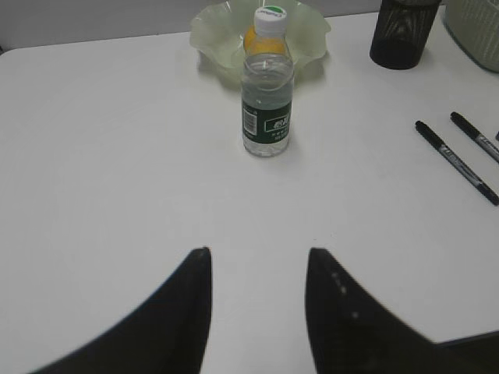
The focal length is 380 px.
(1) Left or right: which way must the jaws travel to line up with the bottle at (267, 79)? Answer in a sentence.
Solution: With the gripper as reference, the bottle at (267, 79) sits to the right.
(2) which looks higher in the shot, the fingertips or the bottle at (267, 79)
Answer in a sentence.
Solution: In the shot, the bottle at (267, 79) appears higher than the fingertips.
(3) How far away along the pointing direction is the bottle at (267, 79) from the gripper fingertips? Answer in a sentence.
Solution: The along-axis distance from the fingertips to the bottle at (267, 79) works out to 30.3 centimeters.
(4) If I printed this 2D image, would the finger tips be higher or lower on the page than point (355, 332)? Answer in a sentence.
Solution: In the 2D image, the finger tips appear higher than point (355, 332).
